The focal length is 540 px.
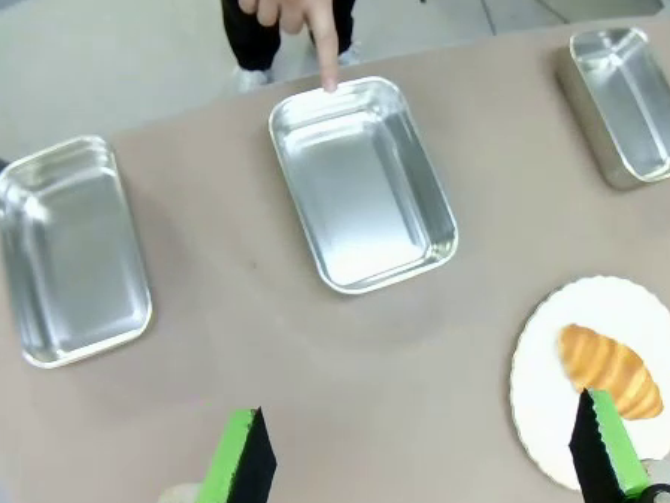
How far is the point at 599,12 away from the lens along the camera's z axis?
171.1 cm

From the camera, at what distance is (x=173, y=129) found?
1.789 ft

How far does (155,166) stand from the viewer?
53.4cm

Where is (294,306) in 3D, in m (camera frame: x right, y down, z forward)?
(-0.038, 0.052, 0.507)

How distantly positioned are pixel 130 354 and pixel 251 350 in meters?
0.12

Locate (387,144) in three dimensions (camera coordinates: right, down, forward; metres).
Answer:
(0.053, -0.111, 0.549)

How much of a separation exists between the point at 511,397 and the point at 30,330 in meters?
0.47

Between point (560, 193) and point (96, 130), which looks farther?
point (96, 130)

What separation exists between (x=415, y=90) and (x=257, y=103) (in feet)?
0.56

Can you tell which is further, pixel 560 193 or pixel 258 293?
pixel 560 193

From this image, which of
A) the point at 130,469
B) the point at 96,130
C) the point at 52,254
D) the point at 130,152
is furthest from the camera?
the point at 96,130

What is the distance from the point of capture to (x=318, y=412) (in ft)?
1.59

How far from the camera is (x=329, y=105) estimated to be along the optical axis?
517mm

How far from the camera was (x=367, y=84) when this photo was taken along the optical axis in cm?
50.4

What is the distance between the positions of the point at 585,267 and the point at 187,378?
0.41 m

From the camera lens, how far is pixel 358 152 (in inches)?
21.42

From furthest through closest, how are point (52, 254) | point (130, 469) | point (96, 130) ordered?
1. point (96, 130)
2. point (52, 254)
3. point (130, 469)

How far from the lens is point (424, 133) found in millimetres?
558

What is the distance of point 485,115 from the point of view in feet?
1.86

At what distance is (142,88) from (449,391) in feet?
4.72

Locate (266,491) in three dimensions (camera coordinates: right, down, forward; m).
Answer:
(-0.018, 0.061, 0.129)

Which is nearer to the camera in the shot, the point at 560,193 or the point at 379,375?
the point at 379,375

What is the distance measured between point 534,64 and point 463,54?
0.293 ft
